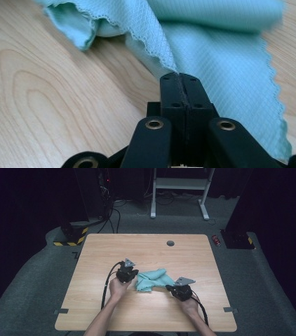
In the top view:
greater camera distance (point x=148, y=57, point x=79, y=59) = point x=79, y=59
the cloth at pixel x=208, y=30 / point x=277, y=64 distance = 2.2 inches
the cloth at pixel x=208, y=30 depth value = 6.4 inches
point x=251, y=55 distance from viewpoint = 5.8 inches
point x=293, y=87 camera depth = 5.3 inches
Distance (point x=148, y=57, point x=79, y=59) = 2.4 inches
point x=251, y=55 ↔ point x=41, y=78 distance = 5.9 inches
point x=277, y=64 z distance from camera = 5.8 inches
